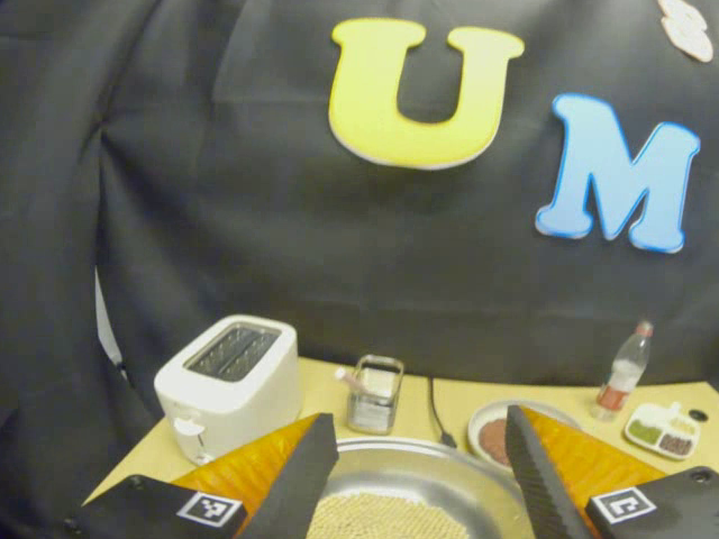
How far is the steel pot at 470,503 from where the picture was taken (inches)? That's 12.3 inches.
Would pixel 144,284 be farther from the viewpoint than pixel 446,421? Yep
What is the distance between the steel pot at 470,503 and pixel 275,3, measured point to point (inches)? Estimated: 39.2 inches.
How far from the camera would you say pixel 275,3 is (inches)? Somewhere near 20.9 inches.
In this picture, how far from the camera is pixel 643,36 (inches)? Depth: 16.0 inches.
what depth is pixel 347,98 at
In inches, please. That's 22.7 inches.
Let me know the depth of pixel 530,65. In inches, please. Approximately 19.6 inches.
